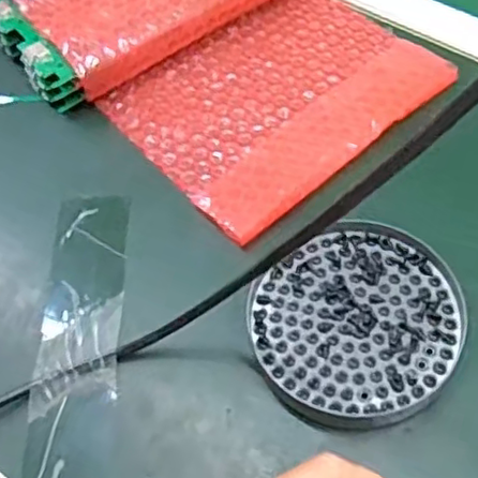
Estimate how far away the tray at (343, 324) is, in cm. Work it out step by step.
Opposite edges: (247, 324), (467, 324)
Real size: about 12.0 cm
Apparent size = 467 - 247 = 220 px
Focal length: about 680 px
Distance from the camera = focal length * real size / apparent size = 680 * 12.0 / 220 = 37.1 cm
